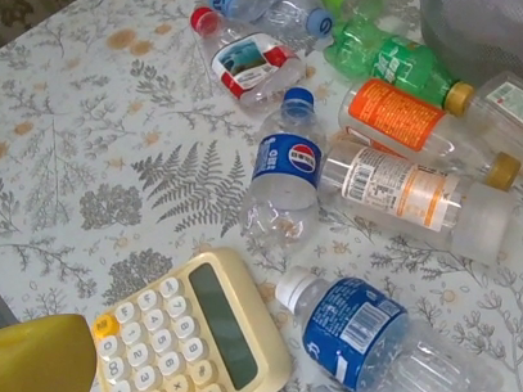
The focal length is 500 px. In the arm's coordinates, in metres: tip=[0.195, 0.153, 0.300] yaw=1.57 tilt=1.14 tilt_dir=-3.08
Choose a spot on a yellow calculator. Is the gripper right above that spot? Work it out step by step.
Yellow calculator: at (194, 354)
Where the gripper would land: below the image
Offset right in the image: about -0.140 m
Offset up in the image: about 0.084 m
Image right, in the arm's axes = (cos(yaw), sin(yaw)) = (cos(1.57), sin(1.57)) = (0.001, 1.000)
Image up, in the arm's axes = (-sin(yaw), cos(yaw)) = (-1.000, 0.001)
Move = offset right * image right + offset up * image up = -0.140 * (0.001, 1.000) + 0.084 * (-1.000, 0.001) = (-0.084, -0.140) m
Goal = tip + move = (0.195, 0.153) + (-0.084, -0.140) = (0.111, 0.013) m
Length of the move = sqrt((-0.084)^2 + (-0.140)^2) = 0.163 m
Lined up (within 0.02 m)? 0.163 >= 0.02, so no
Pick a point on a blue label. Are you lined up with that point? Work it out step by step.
Blue label: at (354, 312)
Where the gripper would land: below the image
Offset right in the image: about -0.020 m
Offset up in the image: about 0.092 m
Image right, in the arm's axes = (cos(yaw), sin(yaw)) = (cos(1.57), sin(1.57)) = (0.001, 1.000)
Image up, in the arm's axes = (-sin(yaw), cos(yaw)) = (-1.000, 0.001)
Move = offset right * image right + offset up * image up = -0.020 * (0.001, 1.000) + 0.092 * (-1.000, 0.001) = (-0.092, -0.020) m
Goal = tip + move = (0.195, 0.153) + (-0.092, -0.020) = (0.103, 0.133) m
Length of the move = sqrt((-0.092)^2 + (-0.020)^2) = 0.094 m
Lined up (within 0.02 m)? 0.094 >= 0.02, so no
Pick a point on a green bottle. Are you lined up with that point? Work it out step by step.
Green bottle: at (365, 52)
Where the gripper would land: below the image
Offset right in the image: about 0.000 m
Offset up in the image: about 0.354 m
Image right, in the arm's axes = (cos(yaw), sin(yaw)) = (cos(1.57), sin(1.57)) = (0.001, 1.000)
Image up, in the arm's axes = (-sin(yaw), cos(yaw)) = (-1.000, 0.001)
Move = offset right * image right + offset up * image up = 0.000 * (0.001, 1.000) + 0.354 * (-1.000, 0.001) = (-0.354, 0.000) m
Goal = tip + move = (0.195, 0.153) + (-0.354, 0.000) = (-0.159, 0.153) m
Length of the move = sqrt((-0.354)^2 + 0.000^2) = 0.354 m
Lined up (within 0.02 m)? 0.354 >= 0.02, so no
